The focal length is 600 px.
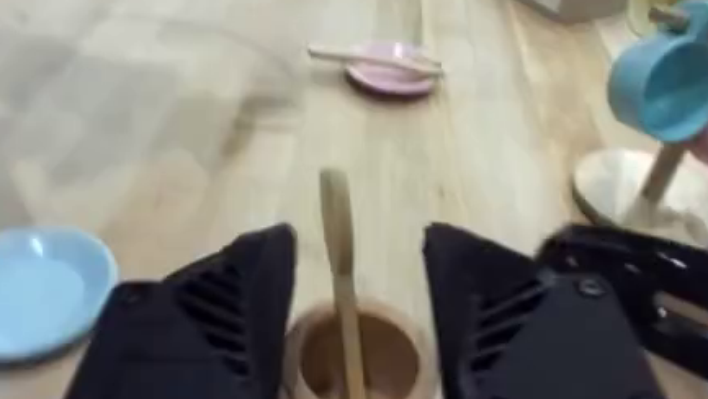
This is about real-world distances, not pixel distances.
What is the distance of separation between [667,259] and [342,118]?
238mm

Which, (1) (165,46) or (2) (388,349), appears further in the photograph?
(1) (165,46)

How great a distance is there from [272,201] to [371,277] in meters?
0.082

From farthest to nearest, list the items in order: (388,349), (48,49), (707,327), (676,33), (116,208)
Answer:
1. (48,49)
2. (116,208)
3. (676,33)
4. (707,327)
5. (388,349)

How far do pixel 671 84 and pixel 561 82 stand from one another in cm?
20.6

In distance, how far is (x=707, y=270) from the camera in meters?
0.278

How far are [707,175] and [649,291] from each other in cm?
18.8

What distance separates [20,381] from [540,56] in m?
0.481

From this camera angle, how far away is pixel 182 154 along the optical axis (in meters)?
0.389

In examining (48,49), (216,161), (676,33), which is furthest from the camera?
(48,49)

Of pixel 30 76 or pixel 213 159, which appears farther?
pixel 30 76

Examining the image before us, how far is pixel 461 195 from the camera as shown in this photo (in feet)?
1.262

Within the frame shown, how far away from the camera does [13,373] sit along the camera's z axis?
260 millimetres

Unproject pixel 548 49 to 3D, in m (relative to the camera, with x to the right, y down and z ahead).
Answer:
(0.183, -0.141, 0.564)

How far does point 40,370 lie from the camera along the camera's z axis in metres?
0.263

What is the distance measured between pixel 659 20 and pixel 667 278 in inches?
5.31

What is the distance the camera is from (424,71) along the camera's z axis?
0.470m

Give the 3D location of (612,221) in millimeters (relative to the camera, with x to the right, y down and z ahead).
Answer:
(159, 14, 367)

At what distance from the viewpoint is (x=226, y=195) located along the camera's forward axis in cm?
36.2

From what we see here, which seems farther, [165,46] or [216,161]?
[165,46]

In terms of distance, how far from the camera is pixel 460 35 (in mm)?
571

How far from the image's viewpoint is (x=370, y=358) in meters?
0.235

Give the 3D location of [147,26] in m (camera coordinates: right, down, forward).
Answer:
(-0.177, -0.149, 0.519)
